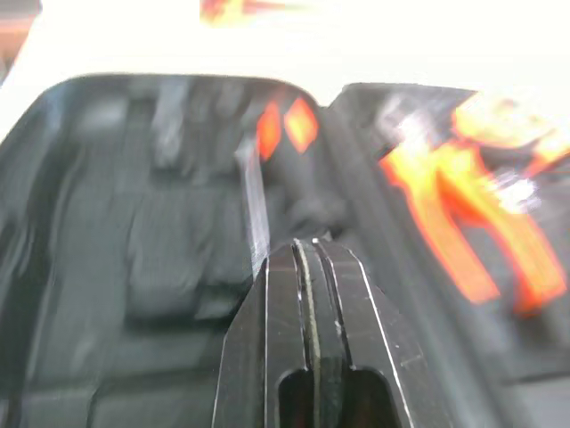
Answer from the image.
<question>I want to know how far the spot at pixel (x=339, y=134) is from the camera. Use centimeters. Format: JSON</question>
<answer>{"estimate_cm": 19.4}</answer>
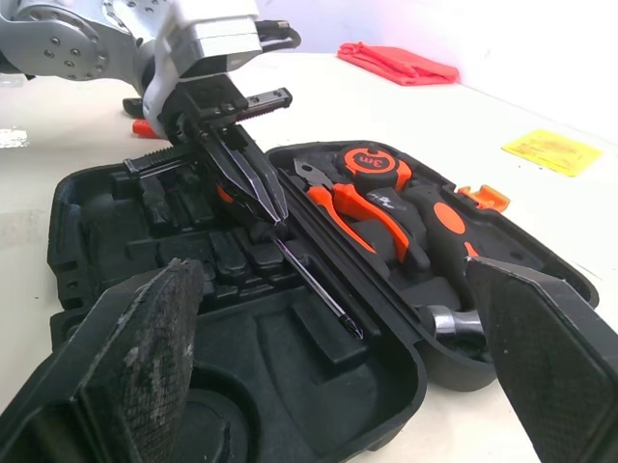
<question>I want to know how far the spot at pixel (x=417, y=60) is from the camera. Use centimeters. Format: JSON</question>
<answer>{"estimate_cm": 76.6}</answer>
